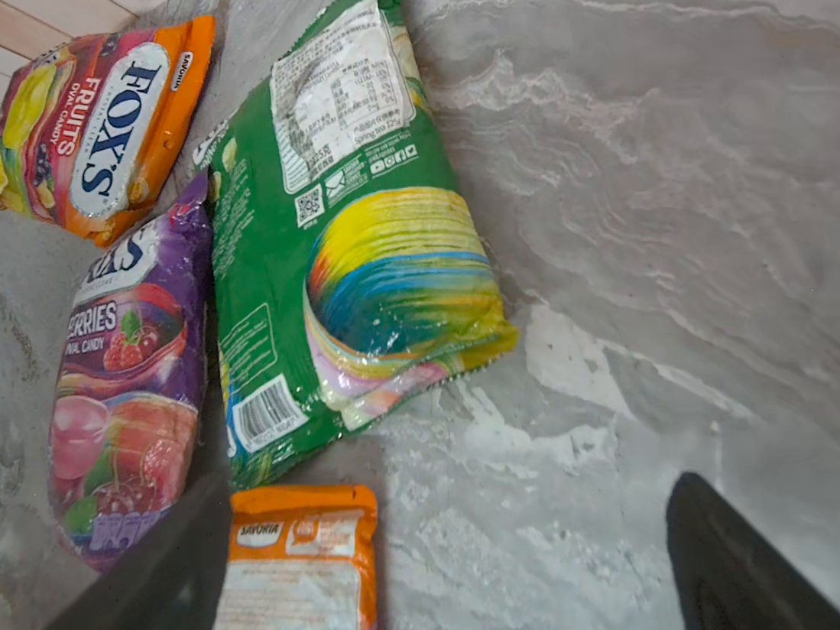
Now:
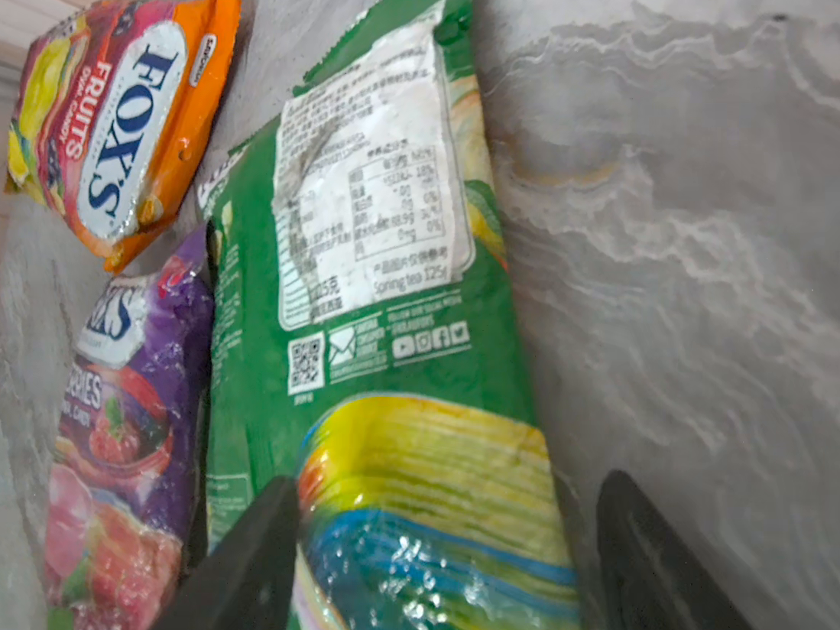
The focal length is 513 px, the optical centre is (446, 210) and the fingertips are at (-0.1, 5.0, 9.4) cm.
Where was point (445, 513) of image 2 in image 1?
[412, 245]
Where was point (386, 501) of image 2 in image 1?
[374, 254]
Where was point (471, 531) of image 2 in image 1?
[428, 248]
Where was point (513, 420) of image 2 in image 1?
[446, 190]
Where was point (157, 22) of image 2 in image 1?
[140, 45]
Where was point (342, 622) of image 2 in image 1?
[348, 349]
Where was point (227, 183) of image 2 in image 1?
[227, 130]
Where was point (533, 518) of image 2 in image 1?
[463, 233]
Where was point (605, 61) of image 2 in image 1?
[481, 9]
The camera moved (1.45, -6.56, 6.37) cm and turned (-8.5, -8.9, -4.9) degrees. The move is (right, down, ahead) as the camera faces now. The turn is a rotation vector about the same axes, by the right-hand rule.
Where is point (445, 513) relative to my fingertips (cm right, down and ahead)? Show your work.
Same point in image 1: (412, 245)
Lens distortion: small
Without the rotation = (412, 245) rotated by (8.5, 8.9, 4.9) degrees = (492, 169)
Disparity in y = 169 − 513 = -344 px
Pixels from centre = 169 − 210 = -41 px
Depth = (focal length × move down − pixels from centre × move ahead) / disparity = (513 × (-6.56) − (-41) × 6.37) / (-344) = (-3365.28 − (-261.17)) / (-344) = -3104.11 / (-344) = 9.0 cm
Right of the camera ≈ 0.0 cm
Down from the camera ≈ 5.0 cm
From the fingertips = (right, down, depth) − fingertips = (0.0, 5.0, 9.0) − (-0.1, 5.0, 9.4) = (0.1, 0.0, -0.4) cm
If I closed now, would that point be between the fingertips? yes
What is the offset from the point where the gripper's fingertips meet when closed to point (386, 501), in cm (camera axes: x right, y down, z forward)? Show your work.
Same point in image 1: (374, 254)
Lens distortion: small
Without the rotation = (374, 254) rotated by (8.5, 8.9, 4.9) degrees = (454, 175)
Disparity in y = 175 − 501 = -326 px
Pixels from centre = 175 − 210 = -35 px
Depth = (focal length × move down − pixels from centre × move ahead) / disparity = (513 × (-6.56) − (-35) × 6.37) / (-326) = (-3365.28 − (-222.95)) / (-326) = -3142.33 / (-326) = 9.6 cm
Right of the camera ≈ -1.1 cm
Down from the camera ≈ 5.1 cm
From the fingertips = (right, down, depth) − fingertips = (-1.1, 5.1, 9.6) − (-0.1, 5.0, 9.4) = (-1.0, 0.1, 0.2) cm
If I closed now, would that point be between the fingertips? yes
